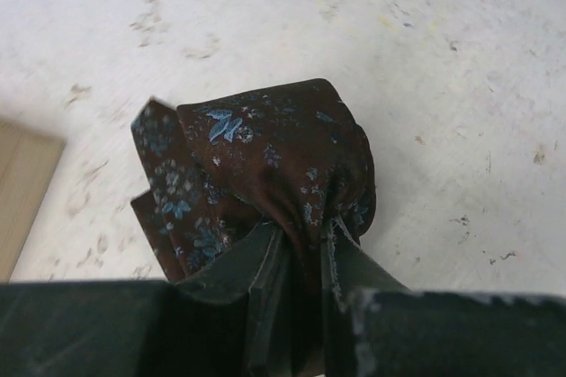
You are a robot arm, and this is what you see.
What is the lateral distance, with direction, from the gripper tips to the wooden tray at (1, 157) (cm)?
left by 17.6 cm
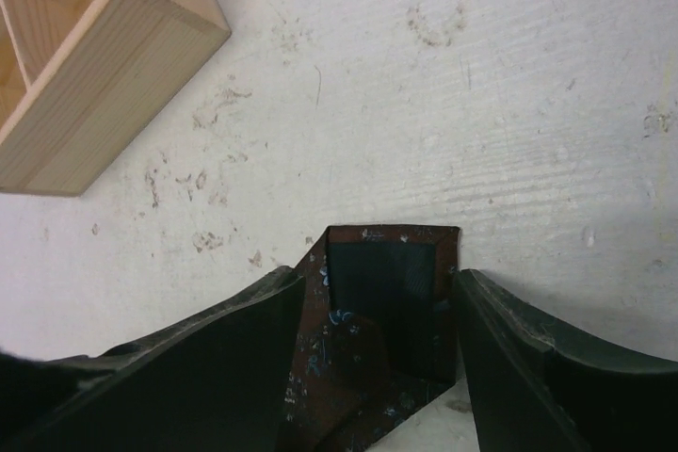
What is the lateral distance, with direction, from the gripper tips to the wooden tray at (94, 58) (cm)?
left by 12.8 cm
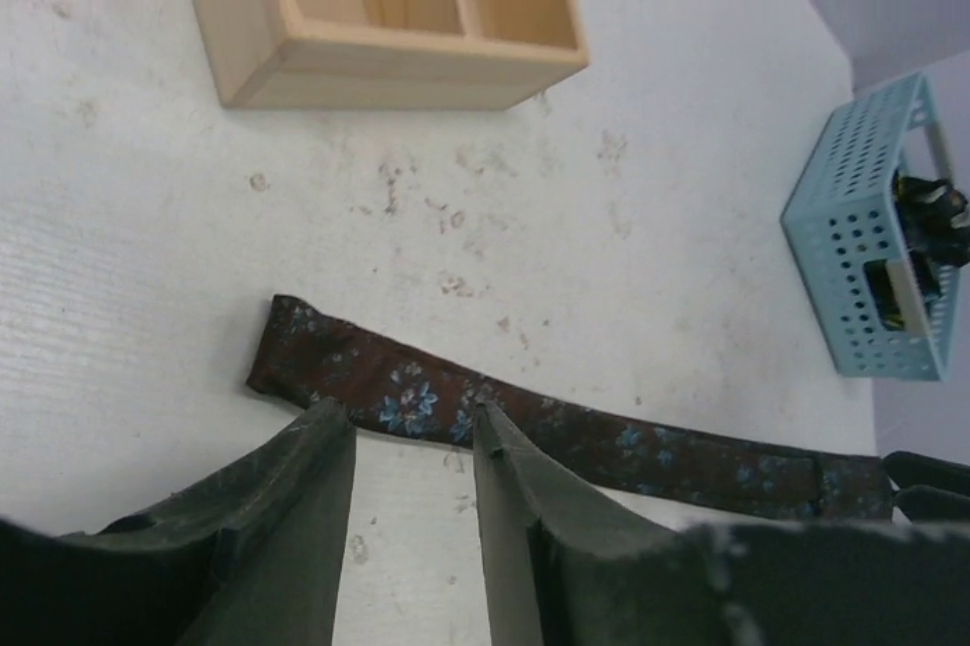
What is the lateral distance, with direction, from the gripper tips to the wooden tray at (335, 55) (cm)?
left by 2.7 cm
